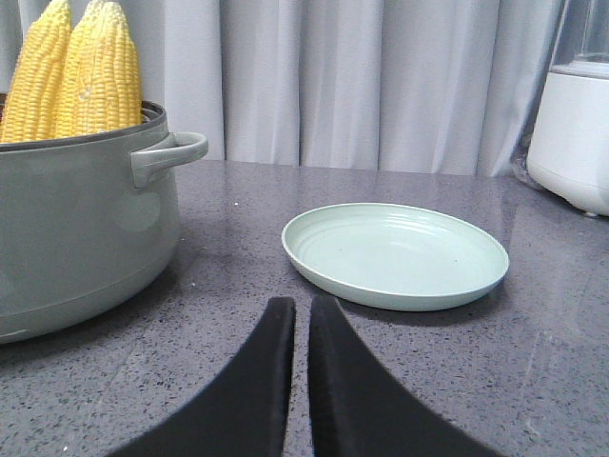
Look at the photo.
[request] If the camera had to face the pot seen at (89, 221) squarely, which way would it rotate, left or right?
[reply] Left
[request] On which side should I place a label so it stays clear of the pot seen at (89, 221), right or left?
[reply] Right
